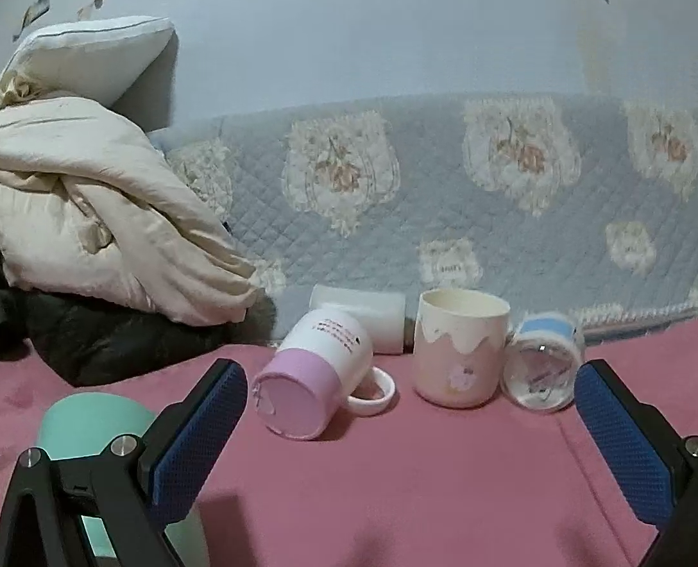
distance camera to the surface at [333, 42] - 25.4 in
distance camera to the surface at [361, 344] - 13.3 in
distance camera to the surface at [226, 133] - 25.6 in
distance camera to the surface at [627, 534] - 5.8 in
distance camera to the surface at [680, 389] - 9.9 in
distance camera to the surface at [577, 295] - 19.3 in
